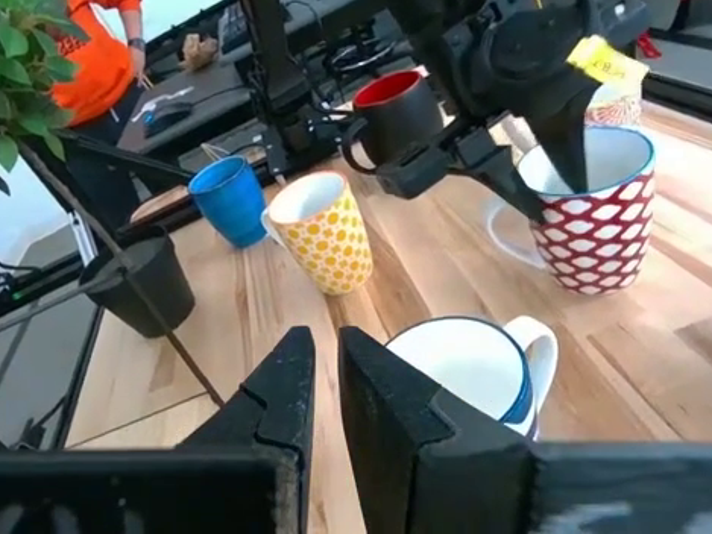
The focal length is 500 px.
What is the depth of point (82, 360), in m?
0.633
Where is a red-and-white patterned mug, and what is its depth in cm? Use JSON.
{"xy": [592, 235], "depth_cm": 33.9}
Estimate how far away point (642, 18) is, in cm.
28.6
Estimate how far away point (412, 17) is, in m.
0.296
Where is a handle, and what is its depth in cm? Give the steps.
Pixel: (532, 334)
Edges: (522, 315), (550, 384)
Span in the image = sqrt((550 - 522)^2 + (384 - 315)^2) = 74 px
Physical span ≈ 4.4 cm
Distance from the camera = focal length * physical span / span in the image = 500 * 4.4 / 74 = 29.7 cm
